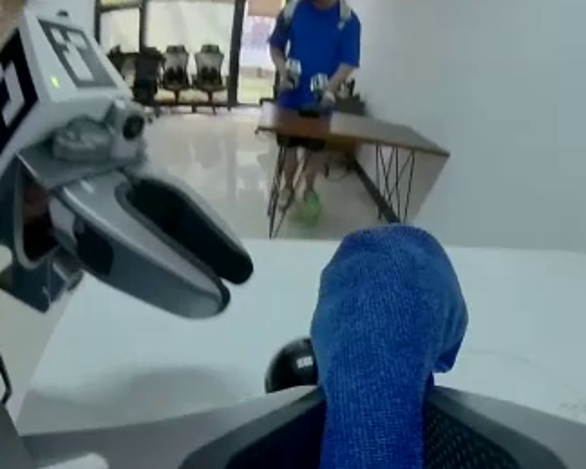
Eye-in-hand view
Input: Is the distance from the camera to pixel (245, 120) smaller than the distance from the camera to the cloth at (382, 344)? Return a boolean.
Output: False
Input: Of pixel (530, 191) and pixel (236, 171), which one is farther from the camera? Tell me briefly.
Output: Pixel (236, 171), by depth.
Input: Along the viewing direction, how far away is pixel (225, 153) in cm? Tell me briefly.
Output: About 301.8 cm from the camera.
